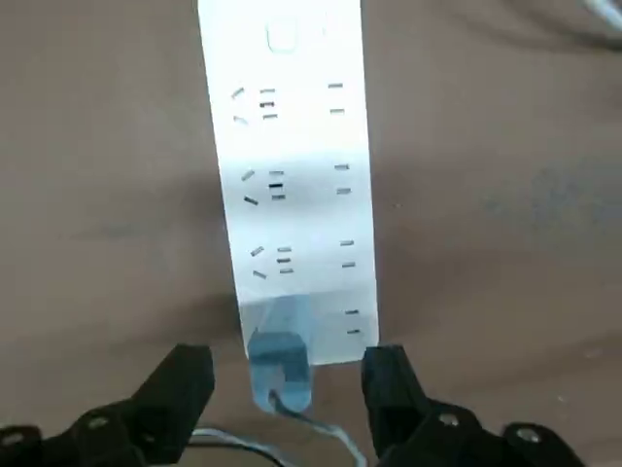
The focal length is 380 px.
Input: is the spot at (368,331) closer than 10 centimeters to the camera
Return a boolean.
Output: False
